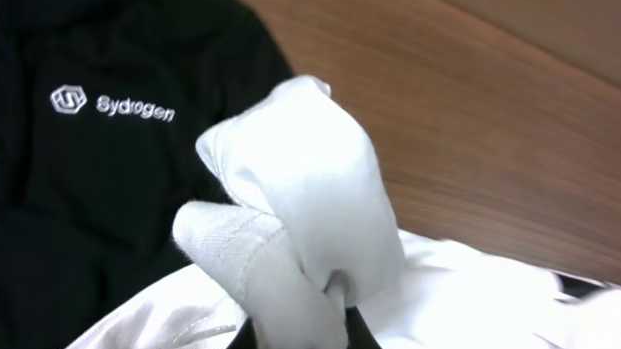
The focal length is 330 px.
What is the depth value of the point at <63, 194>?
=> Approx. 9.3 inches
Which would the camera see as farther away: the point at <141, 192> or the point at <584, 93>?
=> The point at <584, 93>
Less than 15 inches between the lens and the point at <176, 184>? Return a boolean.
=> True
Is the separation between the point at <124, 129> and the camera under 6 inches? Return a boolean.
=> False
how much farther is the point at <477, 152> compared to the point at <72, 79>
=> Approx. 4.4 inches
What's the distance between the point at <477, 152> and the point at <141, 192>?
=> Approx. 13.4 inches
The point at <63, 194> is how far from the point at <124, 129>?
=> Approx. 2.5 inches
